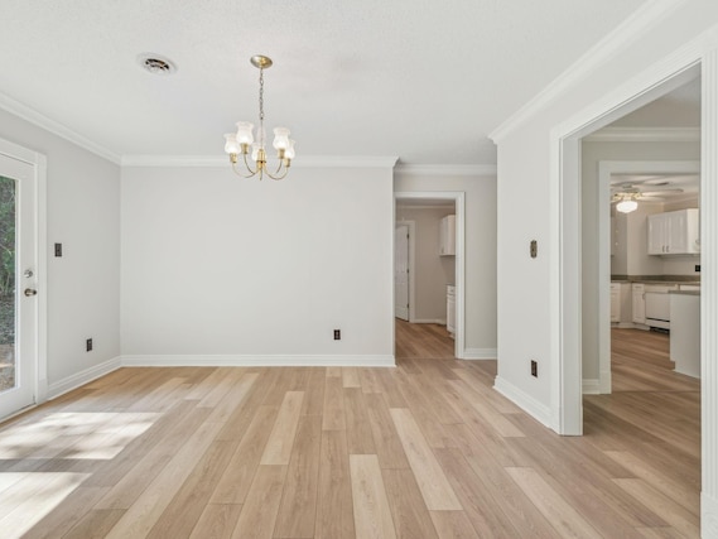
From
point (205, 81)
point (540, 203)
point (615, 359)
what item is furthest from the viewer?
point (615, 359)

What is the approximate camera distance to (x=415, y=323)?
7218mm

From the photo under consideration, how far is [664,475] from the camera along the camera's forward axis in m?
2.04

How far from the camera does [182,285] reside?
406 centimetres

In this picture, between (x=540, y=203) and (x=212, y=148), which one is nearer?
(x=540, y=203)

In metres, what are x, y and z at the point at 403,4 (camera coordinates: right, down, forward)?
(0.21, -1.26, 1.71)

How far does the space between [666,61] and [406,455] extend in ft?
8.02

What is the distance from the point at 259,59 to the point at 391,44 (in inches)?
30.9

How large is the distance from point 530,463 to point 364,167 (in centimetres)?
322

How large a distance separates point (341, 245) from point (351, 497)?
2.80 meters

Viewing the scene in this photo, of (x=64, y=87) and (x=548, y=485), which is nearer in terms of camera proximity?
(x=548, y=485)

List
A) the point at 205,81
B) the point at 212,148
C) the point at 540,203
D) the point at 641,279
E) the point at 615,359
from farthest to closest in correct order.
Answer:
the point at 641,279 > the point at 615,359 > the point at 212,148 > the point at 540,203 > the point at 205,81

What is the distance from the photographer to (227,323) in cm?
409

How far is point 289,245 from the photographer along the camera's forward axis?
163 inches

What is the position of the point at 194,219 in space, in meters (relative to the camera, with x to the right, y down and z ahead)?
(-1.92, -0.59, 4.06)

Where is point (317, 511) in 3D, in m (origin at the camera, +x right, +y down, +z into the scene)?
(-0.20, 1.13, 1.65)

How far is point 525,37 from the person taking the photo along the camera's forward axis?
1.99 meters

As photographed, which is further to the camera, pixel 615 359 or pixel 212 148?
pixel 615 359

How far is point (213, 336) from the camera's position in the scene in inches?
161

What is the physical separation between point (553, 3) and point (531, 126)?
129 cm

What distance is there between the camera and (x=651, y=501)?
1.80 m

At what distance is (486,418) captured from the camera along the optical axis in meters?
2.76

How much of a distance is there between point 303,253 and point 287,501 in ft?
9.14
